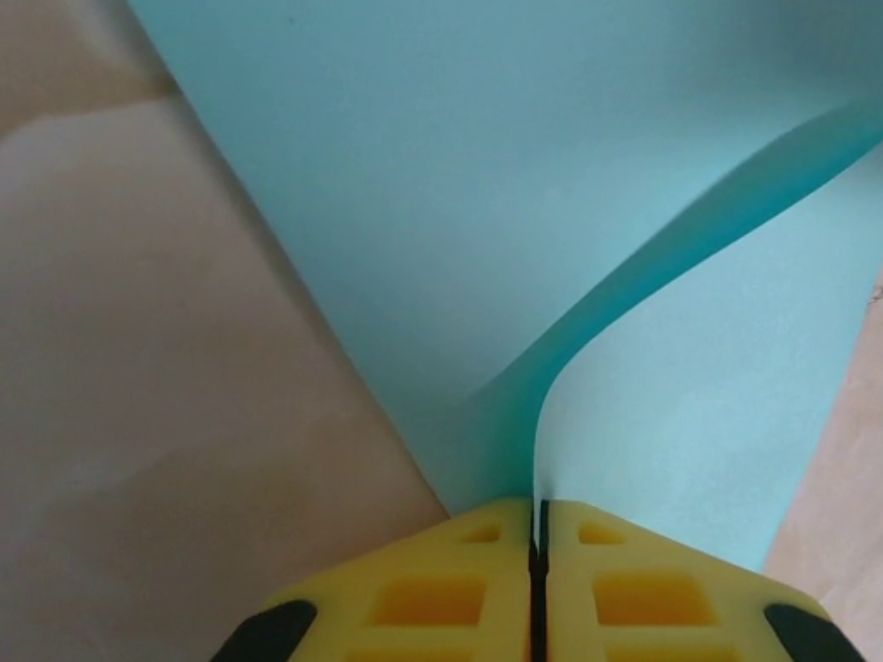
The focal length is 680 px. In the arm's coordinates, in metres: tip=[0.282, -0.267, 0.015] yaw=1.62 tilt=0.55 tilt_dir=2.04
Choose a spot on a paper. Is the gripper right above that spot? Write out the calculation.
Paper: at (502, 98)
Where the gripper would land: (534, 527)
Error right in the image: about -0.006 m
Error up in the image: about 0.058 m
Image right, in the arm's axes = (cos(yaw), sin(yaw)) = (cos(1.62), sin(1.62)) = (-0.049, 0.999)
Image up, in the arm's axes = (-sin(yaw), cos(yaw)) = (-0.999, -0.049)
Move = error right * image right + error up * image up = -0.006 * (-0.049, 0.999) + 0.058 * (-0.999, -0.049) = (-0.058, -0.009) m
Target = tip + move = (0.282, -0.267) + (-0.058, -0.009) = (0.224, -0.276) m
Length of the move = sqrt((-0.058)^2 + (-0.009)^2) = 0.059 m
Lined up (within 0.02 m)? 0.059 >= 0.02, so no
